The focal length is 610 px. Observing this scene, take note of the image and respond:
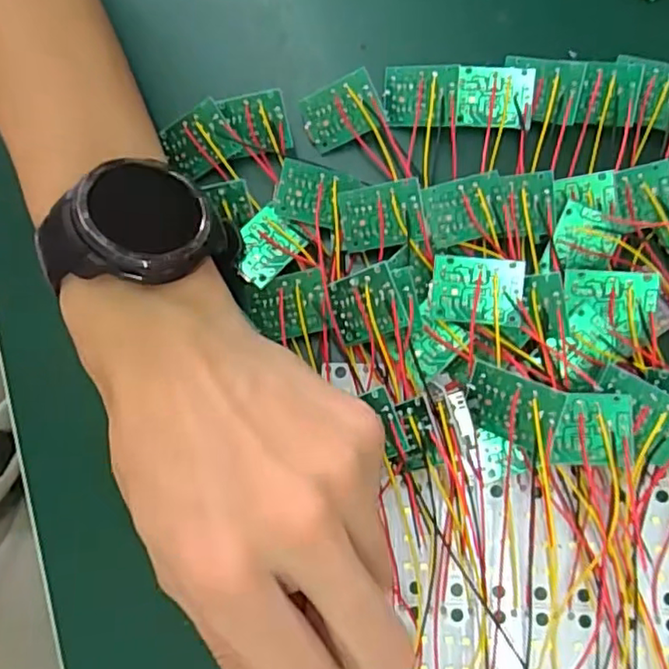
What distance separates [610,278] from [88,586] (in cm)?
25.5

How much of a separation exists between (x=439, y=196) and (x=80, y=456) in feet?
0.66

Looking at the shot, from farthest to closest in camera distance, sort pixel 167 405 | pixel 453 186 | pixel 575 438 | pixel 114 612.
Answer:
1. pixel 114 612
2. pixel 453 186
3. pixel 575 438
4. pixel 167 405

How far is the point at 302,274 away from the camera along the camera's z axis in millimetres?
253

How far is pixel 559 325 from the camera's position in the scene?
0.779 feet

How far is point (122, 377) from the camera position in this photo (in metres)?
0.21

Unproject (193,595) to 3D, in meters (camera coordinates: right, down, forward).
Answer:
(-0.038, 0.071, 0.176)

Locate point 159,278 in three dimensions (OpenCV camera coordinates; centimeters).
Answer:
(-5.9, -2.0, 20.9)

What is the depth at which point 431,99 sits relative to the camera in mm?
262

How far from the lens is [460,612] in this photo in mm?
244

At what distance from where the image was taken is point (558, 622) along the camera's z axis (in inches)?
9.40

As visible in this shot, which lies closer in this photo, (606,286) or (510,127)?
(606,286)

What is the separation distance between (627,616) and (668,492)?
0.05m

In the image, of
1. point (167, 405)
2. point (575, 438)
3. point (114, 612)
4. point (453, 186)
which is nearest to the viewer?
point (167, 405)

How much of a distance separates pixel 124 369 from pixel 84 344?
0.02 meters

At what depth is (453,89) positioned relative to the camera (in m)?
0.26

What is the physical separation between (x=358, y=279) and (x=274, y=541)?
0.10 meters

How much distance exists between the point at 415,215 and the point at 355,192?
2.8 cm

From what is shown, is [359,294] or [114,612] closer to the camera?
[359,294]

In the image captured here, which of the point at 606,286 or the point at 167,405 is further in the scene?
the point at 606,286

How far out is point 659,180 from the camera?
241mm

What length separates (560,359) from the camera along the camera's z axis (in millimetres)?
240

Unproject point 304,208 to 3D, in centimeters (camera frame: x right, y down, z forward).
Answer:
(-1.3, -5.5, 26.0)
